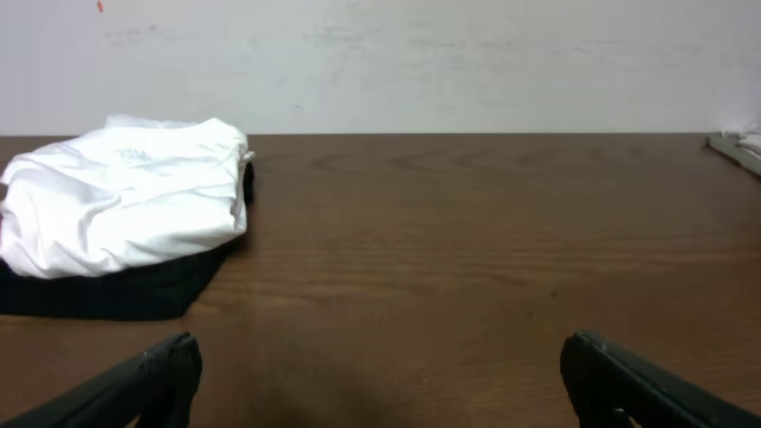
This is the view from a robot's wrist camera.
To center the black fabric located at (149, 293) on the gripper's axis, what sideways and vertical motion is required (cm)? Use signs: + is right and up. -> (-18.0, -11.2)
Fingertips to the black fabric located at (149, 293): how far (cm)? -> 26.9
